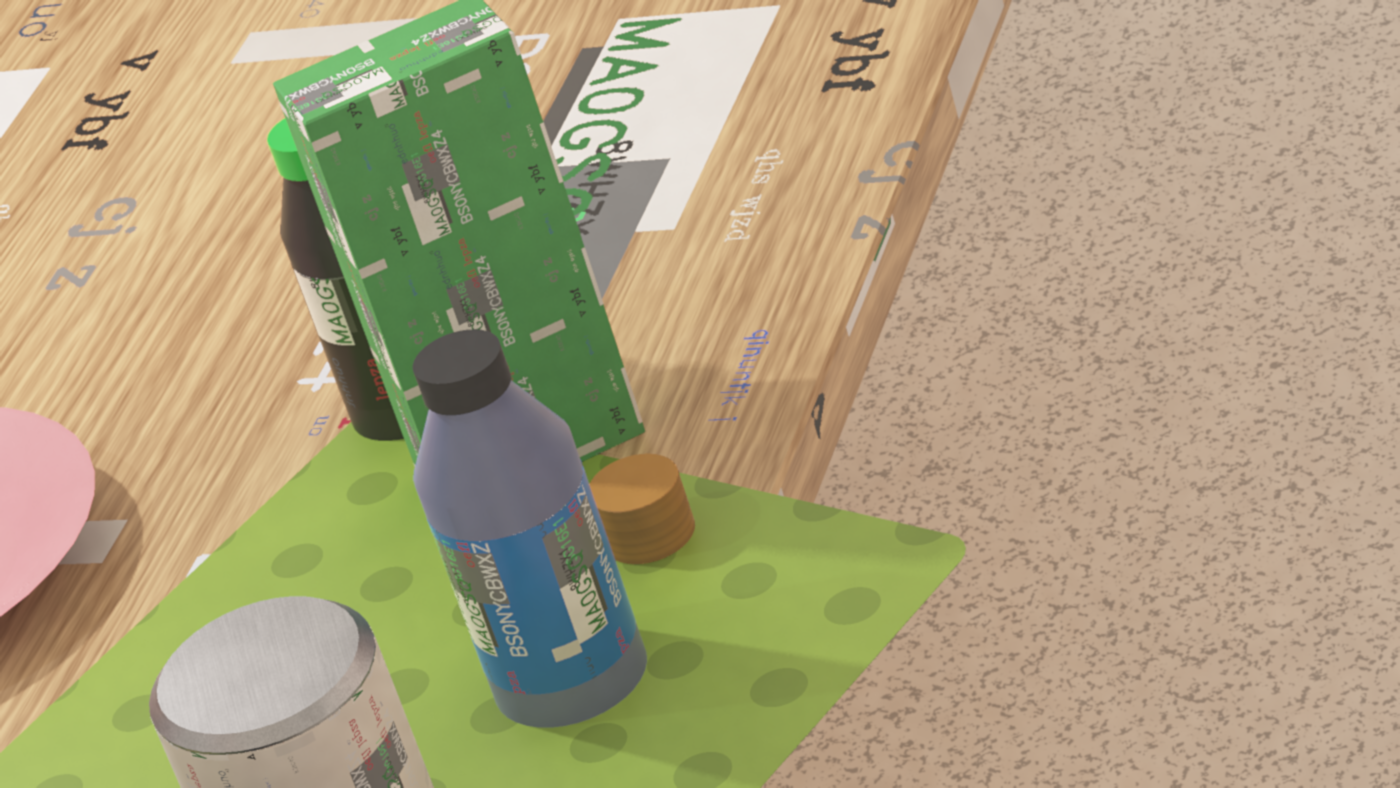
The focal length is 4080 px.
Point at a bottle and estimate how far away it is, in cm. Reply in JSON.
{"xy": [521, 539], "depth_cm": 134.8}
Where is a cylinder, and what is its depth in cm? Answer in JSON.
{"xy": [643, 508], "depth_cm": 144.3}
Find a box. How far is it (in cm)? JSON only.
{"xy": [457, 216], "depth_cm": 145.0}
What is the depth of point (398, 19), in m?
1.845
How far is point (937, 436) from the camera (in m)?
2.559
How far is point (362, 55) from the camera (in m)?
1.440
